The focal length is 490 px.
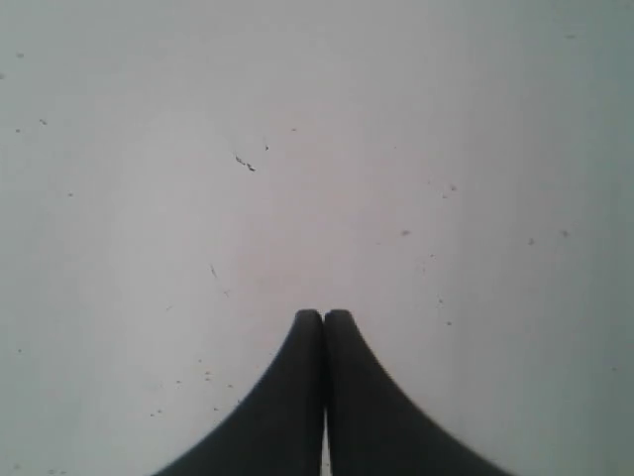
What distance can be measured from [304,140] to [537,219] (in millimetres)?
151

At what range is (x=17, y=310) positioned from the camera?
0.988ft

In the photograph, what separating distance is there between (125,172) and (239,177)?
7.0 cm

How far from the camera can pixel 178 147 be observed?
30.4 centimetres

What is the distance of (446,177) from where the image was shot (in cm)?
30.2

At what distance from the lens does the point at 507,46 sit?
0.302m

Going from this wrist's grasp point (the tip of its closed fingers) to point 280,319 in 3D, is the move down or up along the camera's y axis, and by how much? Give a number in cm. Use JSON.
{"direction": "down", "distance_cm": 3.2}

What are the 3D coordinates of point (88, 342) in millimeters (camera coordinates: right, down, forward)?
(-139, 77, 301)

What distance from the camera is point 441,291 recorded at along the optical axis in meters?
0.300

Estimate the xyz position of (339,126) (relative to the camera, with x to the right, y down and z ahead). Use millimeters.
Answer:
(15, -56, 303)

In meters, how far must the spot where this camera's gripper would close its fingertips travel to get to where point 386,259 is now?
0.187

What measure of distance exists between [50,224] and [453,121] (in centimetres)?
25.6

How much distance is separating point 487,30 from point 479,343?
0.191 m

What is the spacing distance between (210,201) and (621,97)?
0.258 m

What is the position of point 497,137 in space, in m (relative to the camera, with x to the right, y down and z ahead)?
(0.112, -0.048, 0.301)

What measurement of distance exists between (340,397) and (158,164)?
0.835 feet

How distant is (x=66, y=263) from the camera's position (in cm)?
30.3

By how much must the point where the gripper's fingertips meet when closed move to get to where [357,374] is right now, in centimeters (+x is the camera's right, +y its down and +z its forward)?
(0.6, -0.4, -3.5)

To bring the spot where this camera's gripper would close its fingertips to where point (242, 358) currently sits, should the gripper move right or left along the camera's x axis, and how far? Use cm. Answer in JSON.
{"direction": "left", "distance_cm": 4.7}

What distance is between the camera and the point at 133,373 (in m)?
0.300

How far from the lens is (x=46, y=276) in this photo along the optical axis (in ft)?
0.992

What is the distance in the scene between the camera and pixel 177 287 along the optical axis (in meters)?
0.302
